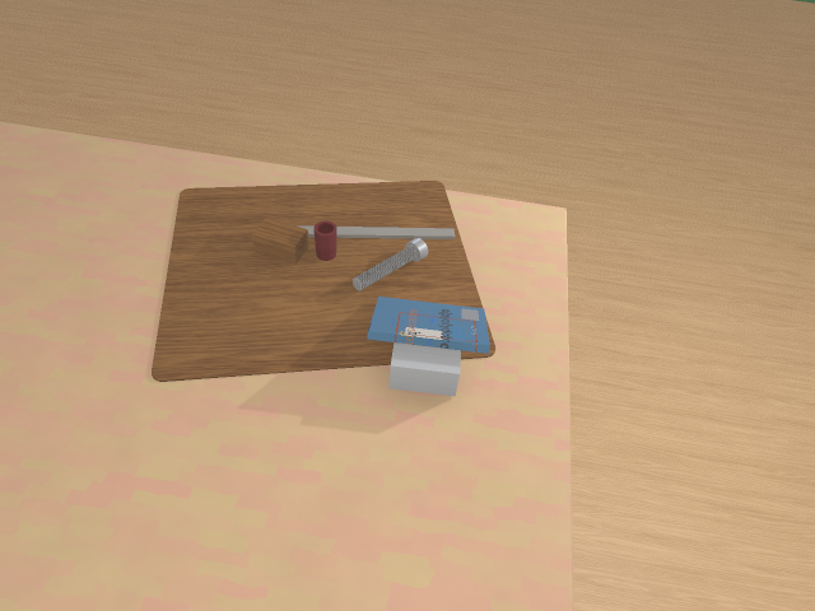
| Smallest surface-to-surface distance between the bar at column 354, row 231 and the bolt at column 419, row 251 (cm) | 2.7 |
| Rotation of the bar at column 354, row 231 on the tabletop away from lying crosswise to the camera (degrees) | 3 |
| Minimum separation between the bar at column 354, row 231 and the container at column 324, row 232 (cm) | 2.3 |
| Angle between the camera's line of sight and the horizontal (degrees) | 46 |
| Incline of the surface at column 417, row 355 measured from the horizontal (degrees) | 0 |
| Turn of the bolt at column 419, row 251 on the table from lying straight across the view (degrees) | 44 |
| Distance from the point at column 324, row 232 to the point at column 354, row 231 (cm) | 6.2 |
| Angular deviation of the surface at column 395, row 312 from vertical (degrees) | 65 |
